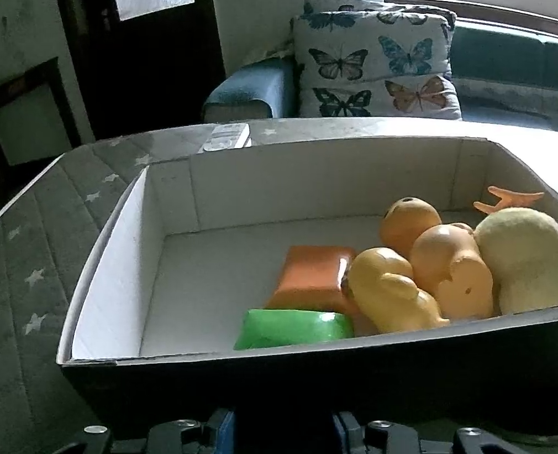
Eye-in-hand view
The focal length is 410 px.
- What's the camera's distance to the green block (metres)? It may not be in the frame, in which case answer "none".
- around 0.196 m
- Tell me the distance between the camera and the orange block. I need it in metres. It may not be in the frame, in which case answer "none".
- around 0.236 m
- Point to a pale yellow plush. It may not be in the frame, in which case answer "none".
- (525,261)
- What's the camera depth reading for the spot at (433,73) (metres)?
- around 1.415 m
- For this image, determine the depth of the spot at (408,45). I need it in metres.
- around 1.402 m
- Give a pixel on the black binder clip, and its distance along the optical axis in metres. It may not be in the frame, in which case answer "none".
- none
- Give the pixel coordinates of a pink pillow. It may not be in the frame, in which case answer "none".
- none
